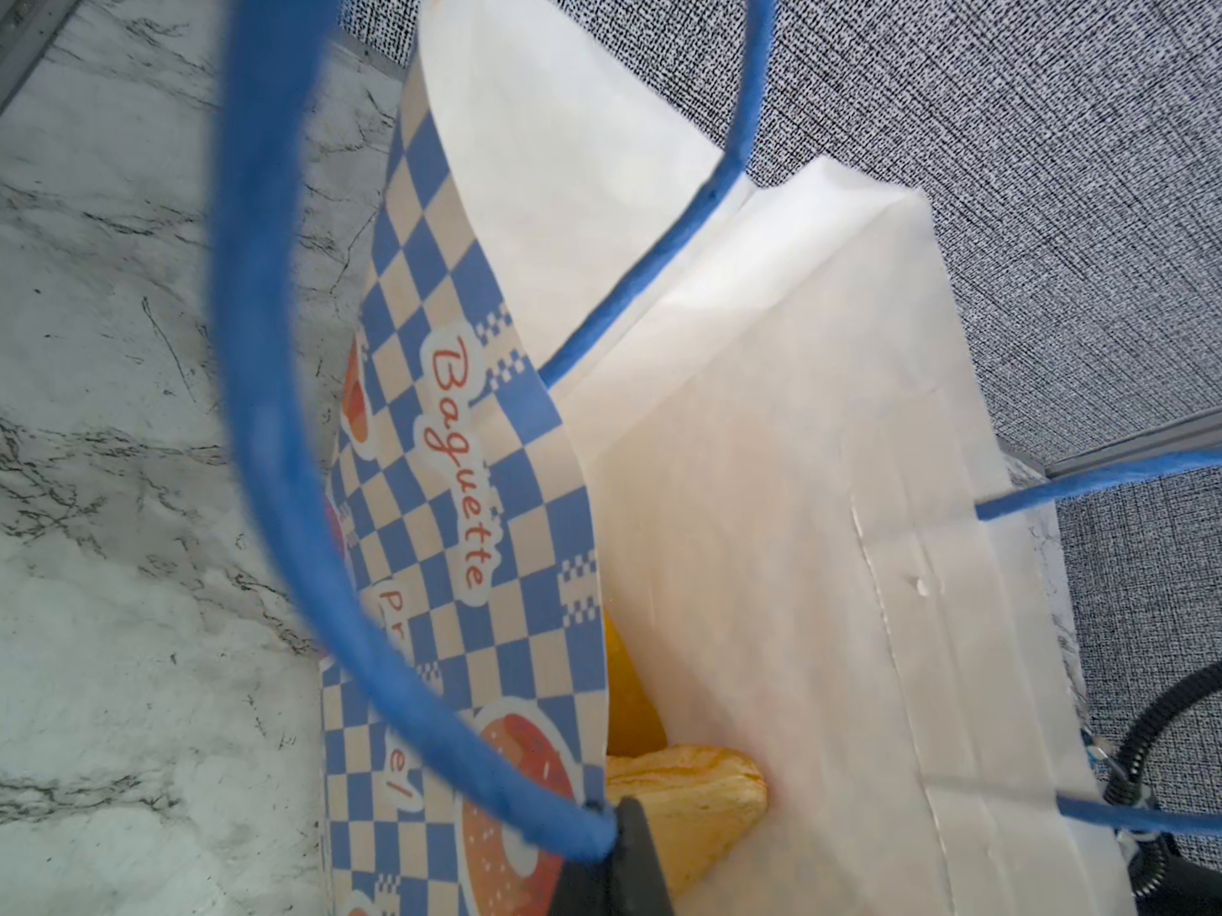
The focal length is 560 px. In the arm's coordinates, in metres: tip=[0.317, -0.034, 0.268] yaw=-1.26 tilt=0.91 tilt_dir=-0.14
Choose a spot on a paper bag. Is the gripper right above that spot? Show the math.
Paper bag: pixel (759, 463)
Spot straight below the gripper: (590, 834)
Offset right in the image ≈ 0.097 m
Offset up in the image ≈ 0.098 m
Image right, in the arm's axes = (cos(yaw), sin(yaw)) = (cos(-1.26), sin(-1.26)) = (0.306, -0.952)
Image up, in the arm's axes = (-sin(yaw), cos(yaw)) = (0.952, 0.306)
Move = offset right × image right + offset up × image up = 0.097 × (0.306, -0.952) + 0.098 × (0.952, 0.306) = (0.123, -0.062) m
New position = tip + move = (0.317, -0.034) + (0.123, -0.062) = (0.440, -0.096) m
Distance to move = √(0.123² + (-0.062)²) = 0.138 m
Lined up (within 0.02 m)? 0.138 ≥ 0.02, so no
